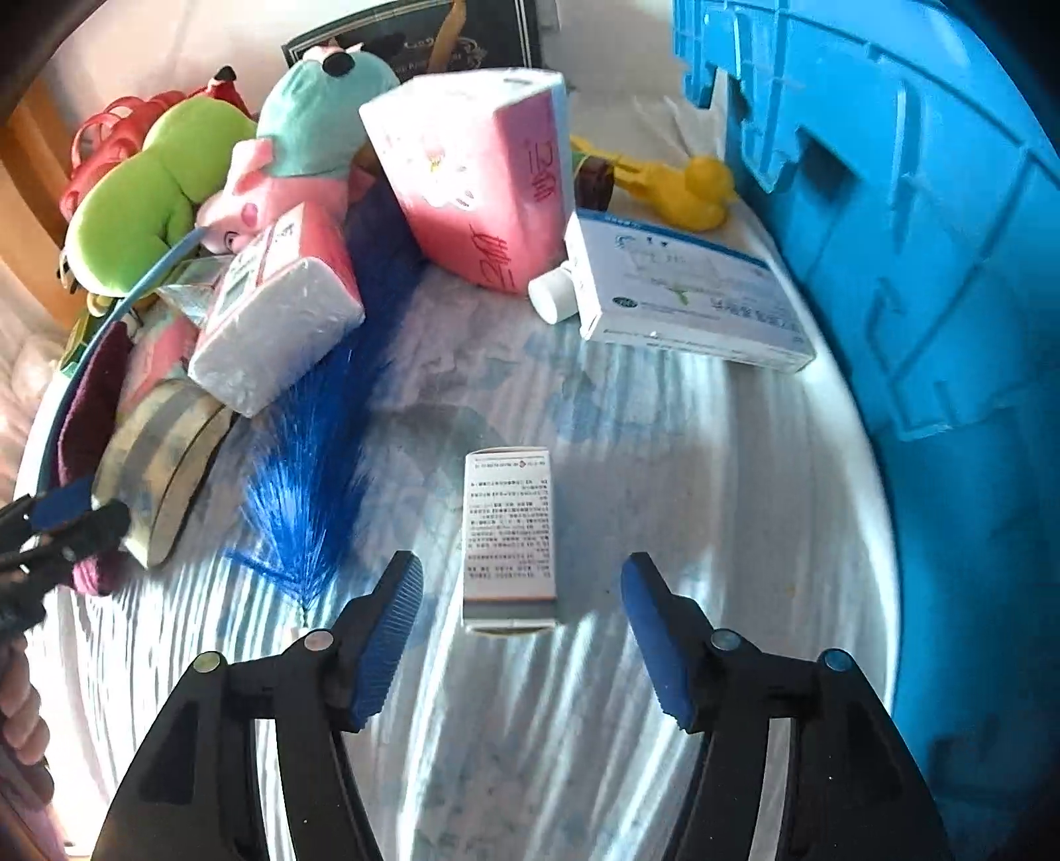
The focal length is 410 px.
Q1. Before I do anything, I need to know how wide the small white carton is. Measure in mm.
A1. 29 mm

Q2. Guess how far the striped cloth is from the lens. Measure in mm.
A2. 119 mm

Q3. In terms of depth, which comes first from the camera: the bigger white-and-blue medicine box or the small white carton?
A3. The small white carton

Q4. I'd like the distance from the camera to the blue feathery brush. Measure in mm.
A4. 146 mm

